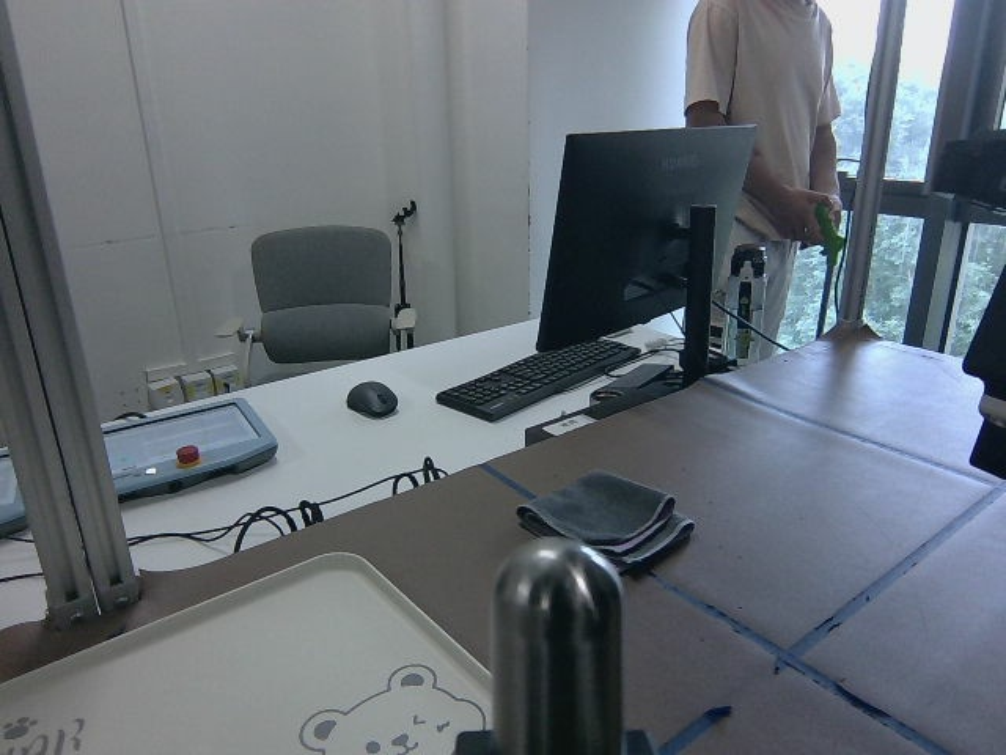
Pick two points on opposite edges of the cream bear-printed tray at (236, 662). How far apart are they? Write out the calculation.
Real size ≈ 29.4 cm
Edges: (77, 654), (469, 654)
Size in the image = 469 − 77 = 392 px
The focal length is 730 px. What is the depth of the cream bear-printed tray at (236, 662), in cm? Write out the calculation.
Depth = focal length × real size / size in the image = 730 × 29.4 / 392 = 54.8 cm
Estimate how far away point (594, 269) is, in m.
1.081
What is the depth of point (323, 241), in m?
2.254
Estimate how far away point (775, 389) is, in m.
1.045
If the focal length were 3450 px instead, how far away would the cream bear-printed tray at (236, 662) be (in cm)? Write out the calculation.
Depth = focal length × real size / size in the image = 3450 × 29.4 / 392 = 258.8 cm
